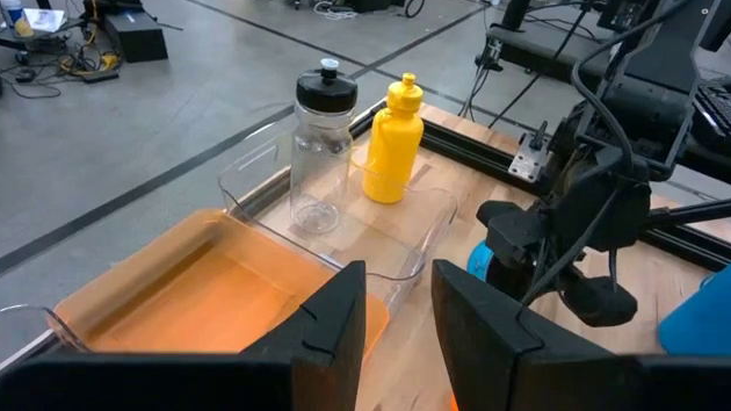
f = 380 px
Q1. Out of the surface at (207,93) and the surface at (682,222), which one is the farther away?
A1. The surface at (207,93), by depth.

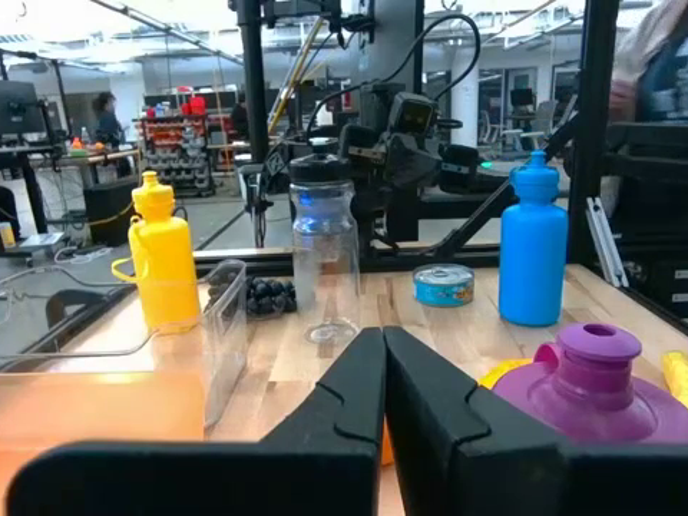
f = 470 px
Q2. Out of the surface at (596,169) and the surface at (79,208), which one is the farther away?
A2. The surface at (79,208), by depth.

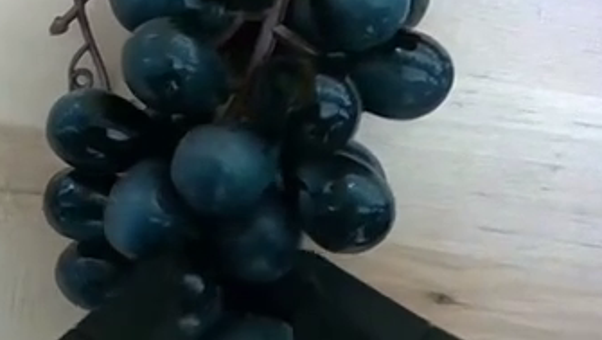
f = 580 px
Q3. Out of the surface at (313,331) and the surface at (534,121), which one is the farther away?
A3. The surface at (534,121), by depth.

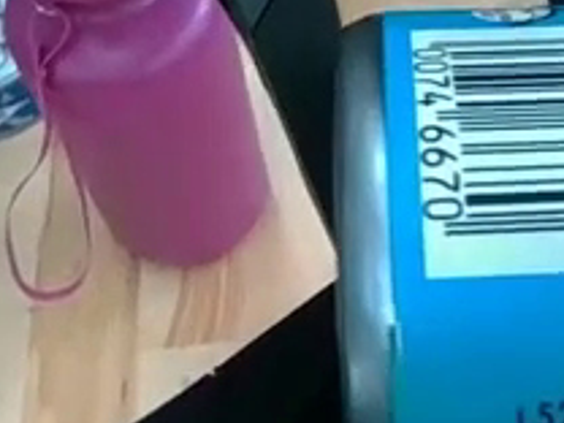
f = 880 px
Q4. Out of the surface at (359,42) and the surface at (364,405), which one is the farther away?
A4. The surface at (359,42), by depth.

